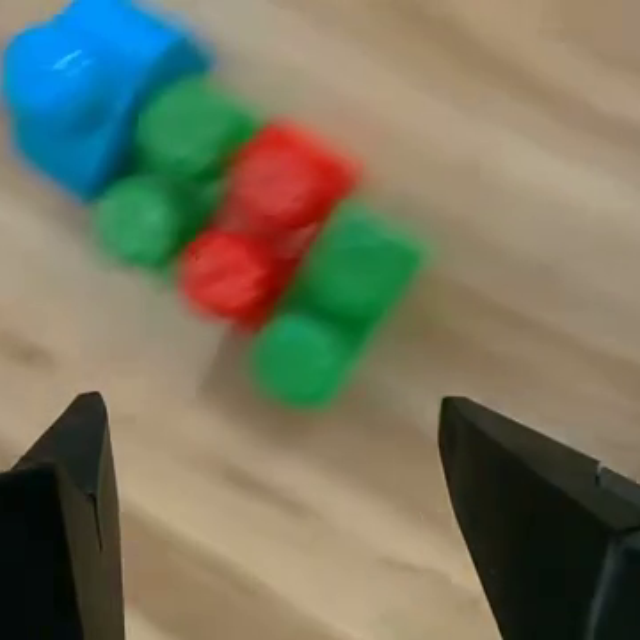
Which way, left or right, should the green block at (196, 125) be dragged across the image to reach the blue block at (93, 61)? Answer: Left.
Is the green block at (196, 125) too wide to fit between gripper fingers that open to 0.05m? Answer: No.
